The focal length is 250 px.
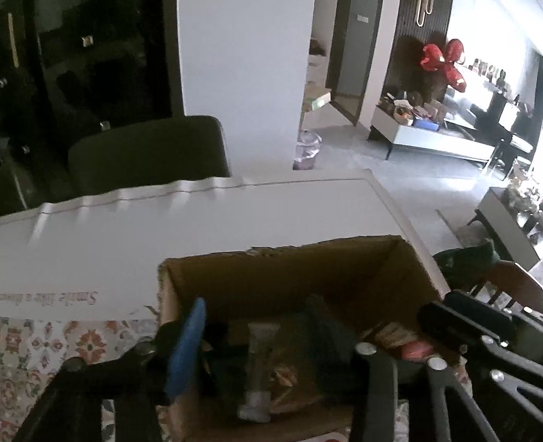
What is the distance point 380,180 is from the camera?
1.863 m

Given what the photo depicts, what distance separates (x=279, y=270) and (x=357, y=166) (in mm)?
1920

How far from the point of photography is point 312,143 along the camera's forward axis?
162.1cm

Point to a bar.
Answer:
(257, 368)

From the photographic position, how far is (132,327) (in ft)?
0.916

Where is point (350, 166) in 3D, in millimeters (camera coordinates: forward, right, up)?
(1936, 639, 444)

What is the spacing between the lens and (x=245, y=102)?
1.127m

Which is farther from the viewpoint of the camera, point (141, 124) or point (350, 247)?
point (141, 124)

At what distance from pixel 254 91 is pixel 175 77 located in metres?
0.377

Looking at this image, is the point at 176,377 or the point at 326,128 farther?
the point at 326,128

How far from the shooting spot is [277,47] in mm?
956

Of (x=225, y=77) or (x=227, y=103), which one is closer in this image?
(x=225, y=77)

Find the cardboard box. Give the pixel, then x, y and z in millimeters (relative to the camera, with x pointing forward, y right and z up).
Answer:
(340, 269), at (248, 70, -49)

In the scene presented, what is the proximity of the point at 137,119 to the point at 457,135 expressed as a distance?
9.310 feet

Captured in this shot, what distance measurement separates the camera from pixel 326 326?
0.089 meters

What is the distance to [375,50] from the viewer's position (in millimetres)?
1871

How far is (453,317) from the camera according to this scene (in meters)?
0.097

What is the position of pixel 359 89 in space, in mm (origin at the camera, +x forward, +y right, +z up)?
(2545, 1046, 1539)

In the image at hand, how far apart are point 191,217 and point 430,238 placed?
1.632 meters
